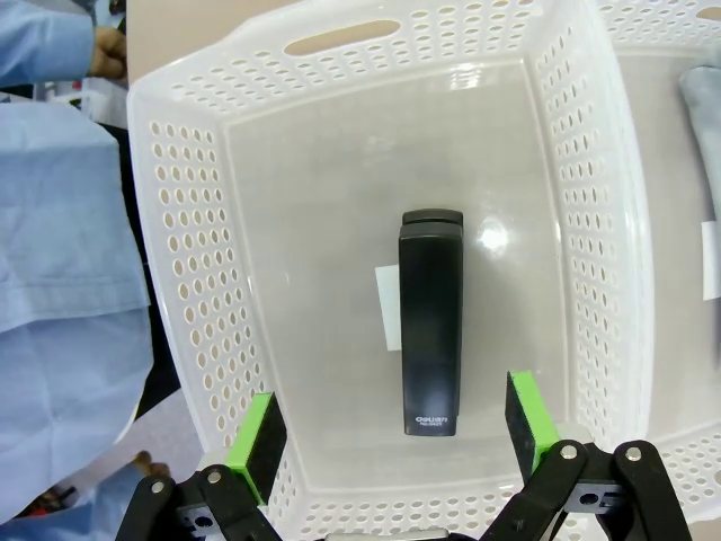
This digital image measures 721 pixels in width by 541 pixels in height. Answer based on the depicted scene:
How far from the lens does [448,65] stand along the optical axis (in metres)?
0.201

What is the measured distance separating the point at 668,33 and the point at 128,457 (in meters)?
2.120

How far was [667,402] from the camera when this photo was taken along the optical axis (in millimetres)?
211

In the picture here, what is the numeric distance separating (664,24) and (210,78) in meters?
0.241

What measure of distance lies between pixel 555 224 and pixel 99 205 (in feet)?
1.009

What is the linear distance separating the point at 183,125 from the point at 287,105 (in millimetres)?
62

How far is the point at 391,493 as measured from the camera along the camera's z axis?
25.2 centimetres

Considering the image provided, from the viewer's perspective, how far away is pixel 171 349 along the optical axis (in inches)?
7.18

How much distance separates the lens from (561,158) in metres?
0.191

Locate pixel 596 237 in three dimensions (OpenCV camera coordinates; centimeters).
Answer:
(10.8, -1.8, 16.8)

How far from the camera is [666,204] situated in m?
0.194

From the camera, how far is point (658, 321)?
20.6cm

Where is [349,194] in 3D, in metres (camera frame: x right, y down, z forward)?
(-0.007, -0.047, 0.227)

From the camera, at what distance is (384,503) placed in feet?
0.806

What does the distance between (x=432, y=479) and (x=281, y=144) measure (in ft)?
0.769

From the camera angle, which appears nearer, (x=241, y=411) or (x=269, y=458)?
(x=269, y=458)

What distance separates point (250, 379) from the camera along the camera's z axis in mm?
232

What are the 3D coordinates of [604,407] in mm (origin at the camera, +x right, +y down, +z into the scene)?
(125, 67, 178)

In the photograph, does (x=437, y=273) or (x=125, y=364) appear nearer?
(x=437, y=273)

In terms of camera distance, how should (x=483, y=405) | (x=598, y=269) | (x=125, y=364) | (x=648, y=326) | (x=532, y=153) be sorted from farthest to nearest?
1. (x=125, y=364)
2. (x=483, y=405)
3. (x=532, y=153)
4. (x=598, y=269)
5. (x=648, y=326)

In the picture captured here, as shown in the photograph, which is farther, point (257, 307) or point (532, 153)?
point (257, 307)

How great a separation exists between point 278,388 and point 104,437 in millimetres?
182

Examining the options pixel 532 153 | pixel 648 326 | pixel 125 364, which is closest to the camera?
pixel 648 326
